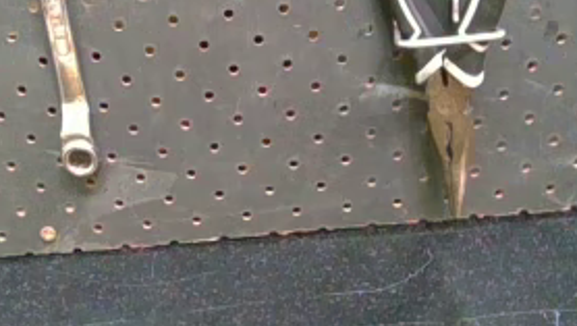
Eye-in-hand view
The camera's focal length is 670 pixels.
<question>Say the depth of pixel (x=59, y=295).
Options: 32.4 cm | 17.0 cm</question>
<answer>32.4 cm</answer>
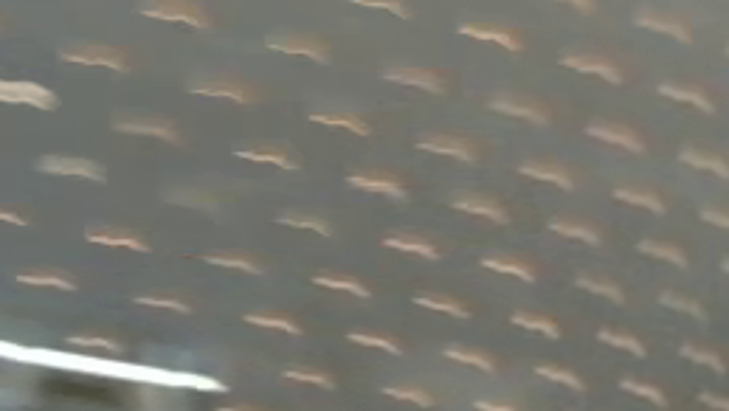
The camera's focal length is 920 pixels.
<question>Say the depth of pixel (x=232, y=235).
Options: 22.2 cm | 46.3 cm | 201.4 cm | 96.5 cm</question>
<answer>22.2 cm</answer>
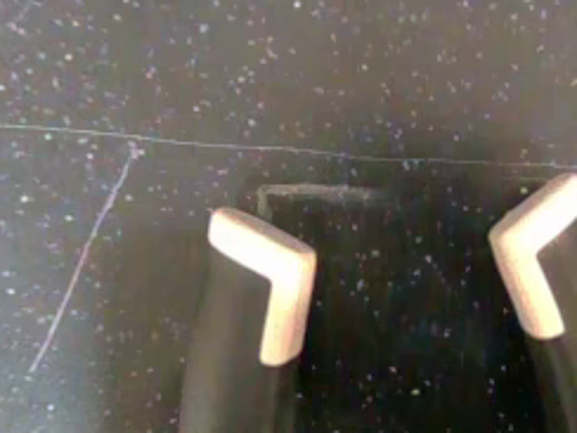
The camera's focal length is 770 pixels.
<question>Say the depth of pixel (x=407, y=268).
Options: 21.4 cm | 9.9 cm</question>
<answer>9.9 cm</answer>
